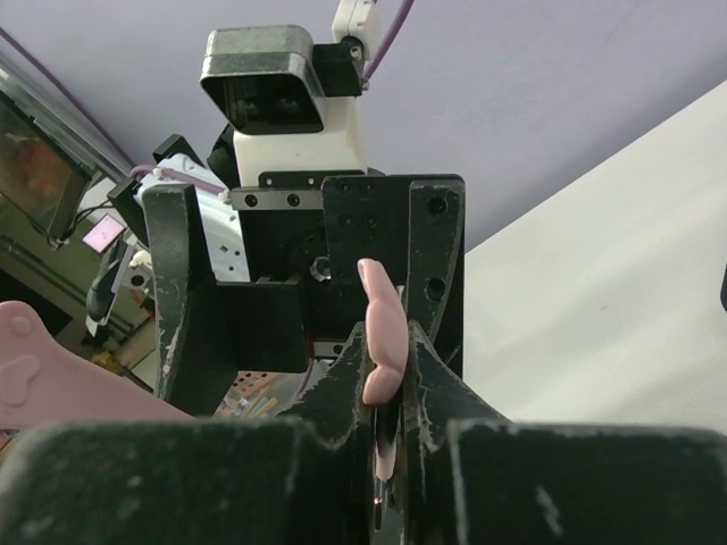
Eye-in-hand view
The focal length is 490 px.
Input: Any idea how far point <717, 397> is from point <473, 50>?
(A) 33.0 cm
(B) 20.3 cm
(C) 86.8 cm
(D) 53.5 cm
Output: D
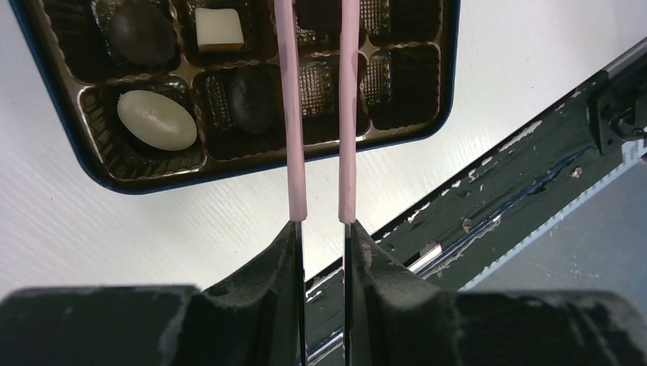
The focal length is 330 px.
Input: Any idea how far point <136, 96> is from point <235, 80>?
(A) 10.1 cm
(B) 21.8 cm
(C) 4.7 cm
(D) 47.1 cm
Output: C
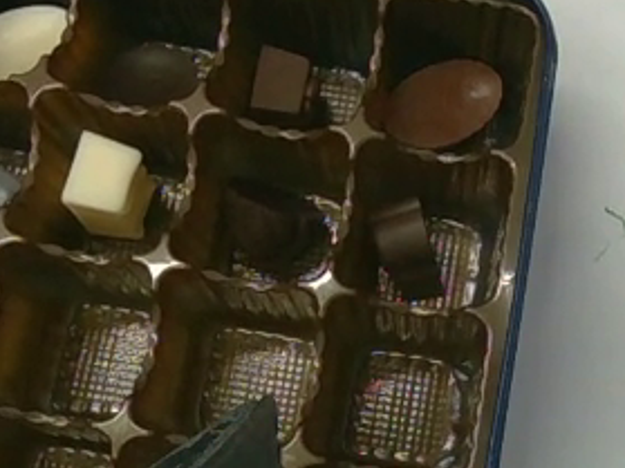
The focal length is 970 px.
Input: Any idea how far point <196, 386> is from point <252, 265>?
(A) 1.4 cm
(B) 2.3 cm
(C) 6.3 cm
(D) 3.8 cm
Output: D
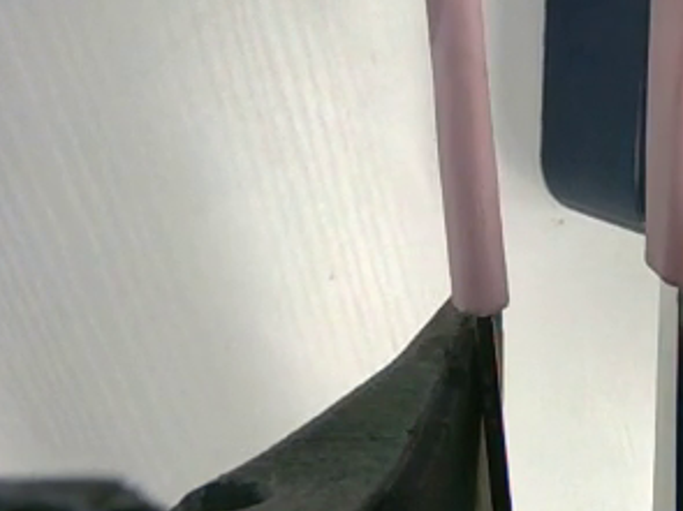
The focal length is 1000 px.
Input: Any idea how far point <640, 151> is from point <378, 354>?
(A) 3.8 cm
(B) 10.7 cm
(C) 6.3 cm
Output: B
